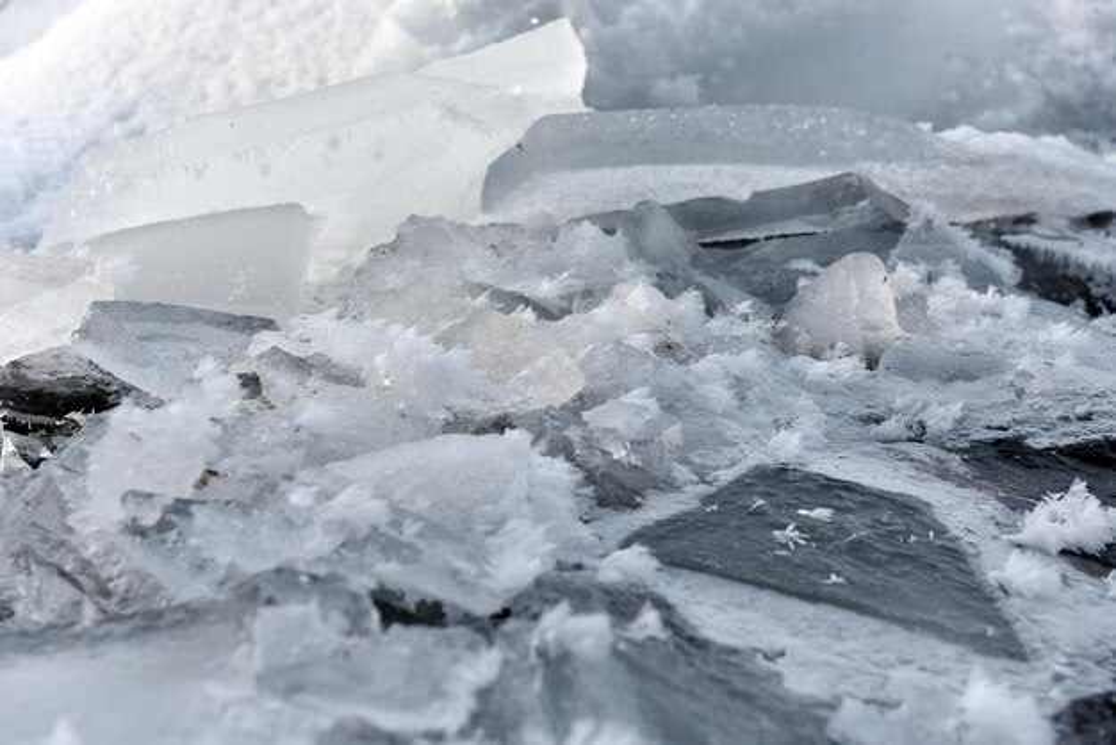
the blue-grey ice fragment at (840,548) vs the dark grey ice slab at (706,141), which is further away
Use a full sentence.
Of the blue-grey ice fragment at (840,548) and the dark grey ice slab at (706,141), the more remote from the camera is the dark grey ice slab.

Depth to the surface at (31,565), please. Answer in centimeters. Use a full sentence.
From the viewpoint of this photo, the surface at (31,565) is 87.4 cm away.

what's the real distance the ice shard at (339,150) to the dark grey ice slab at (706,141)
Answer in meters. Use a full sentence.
Measured point to point, the ice shard at (339,150) and the dark grey ice slab at (706,141) are 0.342 m apart.

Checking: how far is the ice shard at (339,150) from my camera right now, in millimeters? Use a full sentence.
In this image, the depth of the ice shard at (339,150) is roughly 1385 mm.

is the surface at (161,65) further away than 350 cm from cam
No

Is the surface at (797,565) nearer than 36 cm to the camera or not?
No

